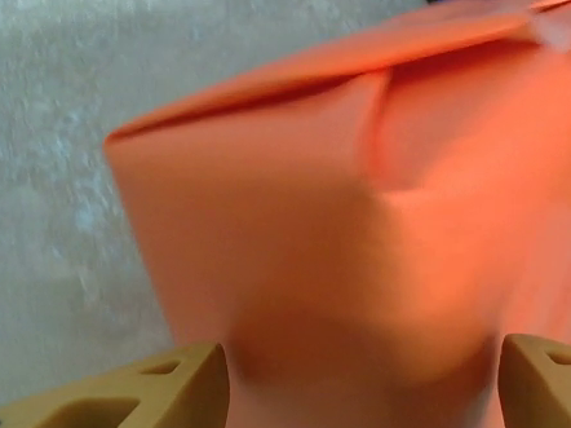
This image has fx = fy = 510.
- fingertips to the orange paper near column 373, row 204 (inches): 1.7
